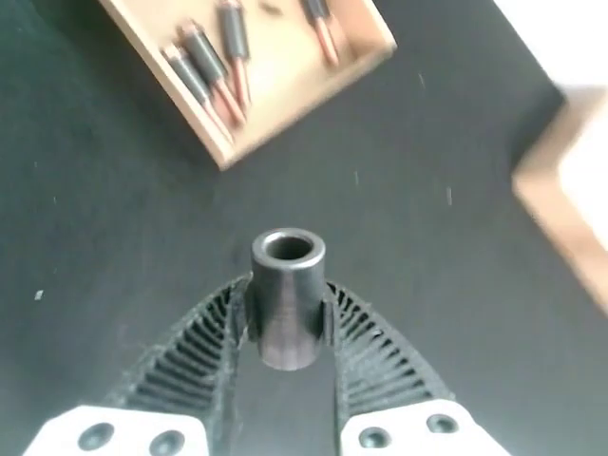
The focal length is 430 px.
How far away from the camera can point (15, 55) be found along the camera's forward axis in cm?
27.3

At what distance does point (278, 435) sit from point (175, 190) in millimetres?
195

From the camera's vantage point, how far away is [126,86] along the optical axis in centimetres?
29.4

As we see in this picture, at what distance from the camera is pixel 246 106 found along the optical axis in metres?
0.317

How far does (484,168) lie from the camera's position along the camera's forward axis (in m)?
0.389

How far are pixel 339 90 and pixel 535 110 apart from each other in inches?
7.93

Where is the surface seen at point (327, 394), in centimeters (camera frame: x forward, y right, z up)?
(33.2, 1.0, -12.9)

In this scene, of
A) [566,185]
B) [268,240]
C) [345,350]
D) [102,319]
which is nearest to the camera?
[345,350]

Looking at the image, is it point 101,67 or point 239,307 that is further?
point 101,67

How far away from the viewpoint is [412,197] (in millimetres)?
364

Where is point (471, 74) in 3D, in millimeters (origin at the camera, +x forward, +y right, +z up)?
(388, 142, 139)

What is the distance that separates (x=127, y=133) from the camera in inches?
11.56

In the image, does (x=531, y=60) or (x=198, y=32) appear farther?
(x=531, y=60)

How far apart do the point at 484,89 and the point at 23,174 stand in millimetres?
371

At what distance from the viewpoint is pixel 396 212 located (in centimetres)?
35.8

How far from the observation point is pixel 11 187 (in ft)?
0.888

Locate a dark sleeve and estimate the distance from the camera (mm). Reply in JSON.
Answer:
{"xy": [287, 318], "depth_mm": 118}

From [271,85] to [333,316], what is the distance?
0.253 metres
